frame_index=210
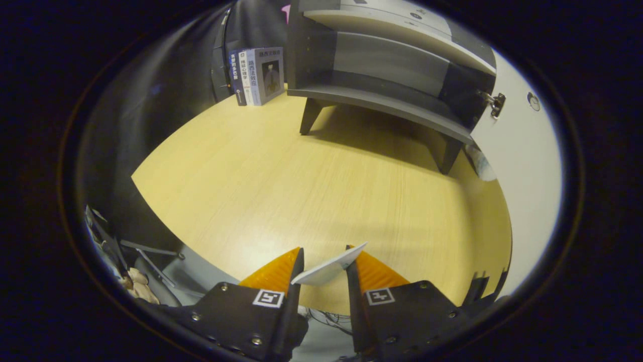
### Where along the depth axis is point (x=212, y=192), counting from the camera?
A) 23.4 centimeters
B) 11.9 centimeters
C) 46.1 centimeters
A)

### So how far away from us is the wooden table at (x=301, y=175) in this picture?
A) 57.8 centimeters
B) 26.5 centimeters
B)

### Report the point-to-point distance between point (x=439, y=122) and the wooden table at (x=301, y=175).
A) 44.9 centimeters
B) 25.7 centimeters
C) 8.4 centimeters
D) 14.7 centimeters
B)

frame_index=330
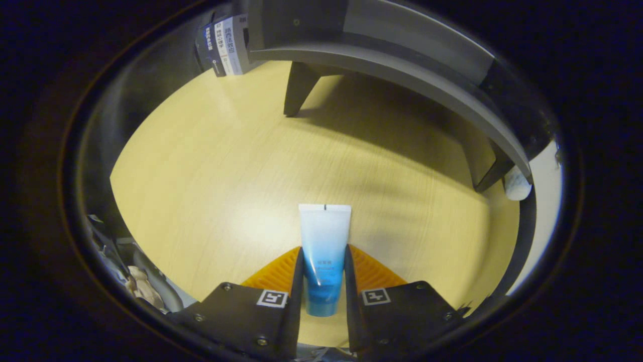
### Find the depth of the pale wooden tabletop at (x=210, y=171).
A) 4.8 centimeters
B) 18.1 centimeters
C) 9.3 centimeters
B)

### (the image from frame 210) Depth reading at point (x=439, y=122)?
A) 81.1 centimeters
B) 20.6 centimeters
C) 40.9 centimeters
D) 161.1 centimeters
B)

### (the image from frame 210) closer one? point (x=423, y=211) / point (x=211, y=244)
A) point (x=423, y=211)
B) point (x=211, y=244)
B)

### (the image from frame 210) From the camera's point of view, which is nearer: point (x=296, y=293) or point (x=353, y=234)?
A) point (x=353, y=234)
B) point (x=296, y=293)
B)

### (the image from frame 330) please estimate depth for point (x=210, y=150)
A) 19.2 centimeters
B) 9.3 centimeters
A)

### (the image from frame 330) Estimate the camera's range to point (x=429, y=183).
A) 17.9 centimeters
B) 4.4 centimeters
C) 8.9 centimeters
A)

